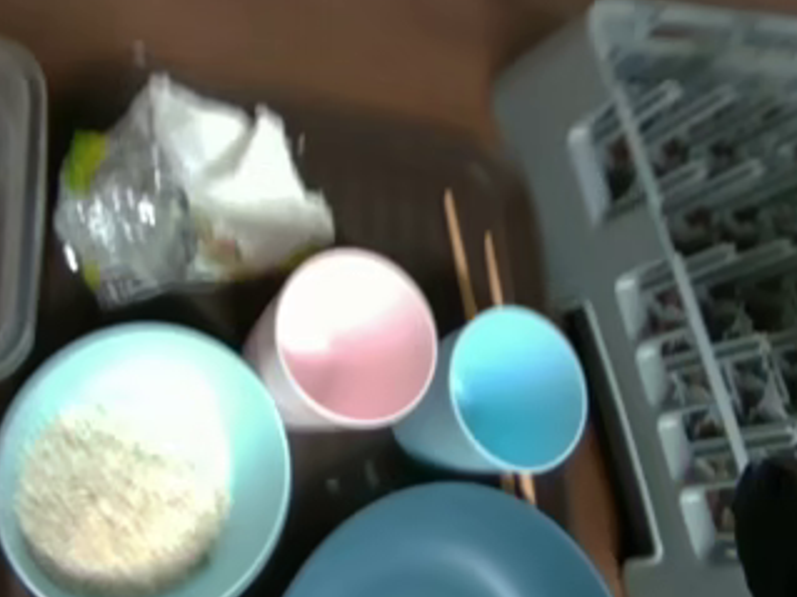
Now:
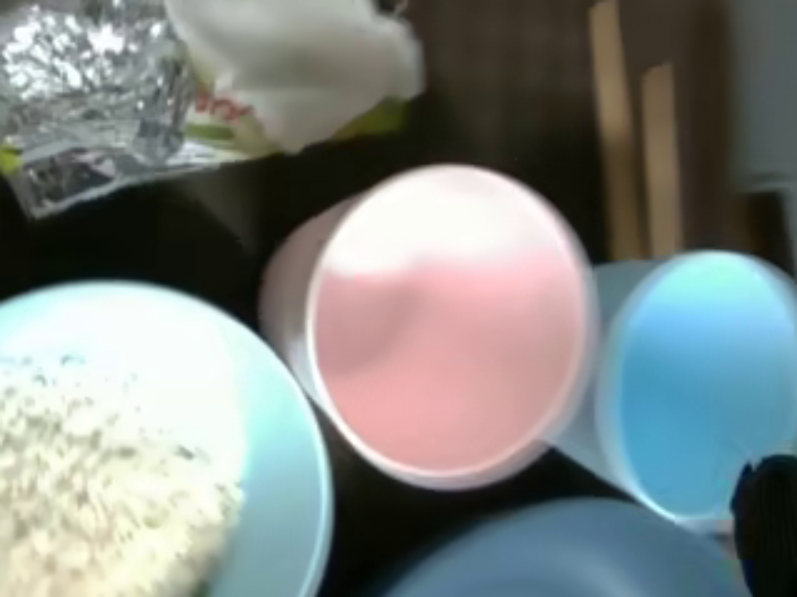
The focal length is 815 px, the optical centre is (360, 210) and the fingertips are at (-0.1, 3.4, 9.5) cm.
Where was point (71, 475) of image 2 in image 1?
[121, 467]
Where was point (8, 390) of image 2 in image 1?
[81, 416]
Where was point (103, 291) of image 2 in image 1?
[149, 334]
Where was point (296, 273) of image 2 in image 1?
[264, 333]
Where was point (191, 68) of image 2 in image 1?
[198, 222]
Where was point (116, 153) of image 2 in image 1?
[155, 272]
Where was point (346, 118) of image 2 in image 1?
[288, 249]
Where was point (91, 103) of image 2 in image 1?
[138, 242]
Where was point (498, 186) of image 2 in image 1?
[373, 266]
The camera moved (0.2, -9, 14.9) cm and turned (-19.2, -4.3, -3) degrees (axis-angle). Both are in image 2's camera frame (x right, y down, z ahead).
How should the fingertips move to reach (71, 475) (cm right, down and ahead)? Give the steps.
Same point in image 1: (121, 467)
Lens distortion: small
With the camera's turn undone = (121, 467) rotated by (19.2, 4.3, 3) degrees = (190, 173)
Parallax in y = 173 − 475 = -302 px
Pixels from centre = 173 − 210 = -37 px
Depth = (focal length × move down − pixels from centre × move ahead) ÷ parallax = (815 × (-9) − (-37) × 14.9) ÷ (-302) = (-7335 − (-551.3)) ÷ (-302) = -6783.7 ÷ (-302) = 22.5 cm
Right of the camera = (x − centre x) × depth ÷ focal length = (71 − 360) × 22.5 ÷ 815 = -8.0 cm
Down from the camera = (y − centre y) × depth ÷ focal length = (475 − 210) × 22.5 ÷ 815 = 7.3 cm
From the fingertips = (right, down, depth) − fingertips = (-8.0, 7.3, 22.5) − (-0.1, 3.4, 9.5) = (-7.9, 3.9, 13.0) cm
Between the fingers? no
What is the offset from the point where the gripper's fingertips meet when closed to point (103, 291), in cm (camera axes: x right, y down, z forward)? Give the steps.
Same point in image 1: (149, 334)
Lens distortion: small
With the camera's turn undone = (149, 334) rotated by (19.2, 4.3, 3) degrees = (213, 49)
Parallax in y = 49 − 291 = -242 px
Pixels from centre = 49 − 210 = -161 px
Depth = (focal length × move down − pixels from centre × move ahead) ÷ parallax = (815 × (-9) − (-161) × 14.9) ÷ (-242) = (-7335 − (-2398.9)) ÷ (-242) = -4936.1 ÷ (-242) = 20.4 cm
Right of the camera = (x − centre x) × depth ÷ focal length = (103 − 360) × 20.4 ÷ 815 = -6.4 cm
Down from the camera = (y − centre y) × depth ÷ focal length = (291 − 210) × 20.4 ÷ 815 = 2.0 cm
From the fingertips = (right, down, depth) − fingertips = (-6.4, 2.0, 20.4) − (-0.1, 3.4, 9.5) = (-6.3, -1.4, 10.9) cm
Between the fingers? no
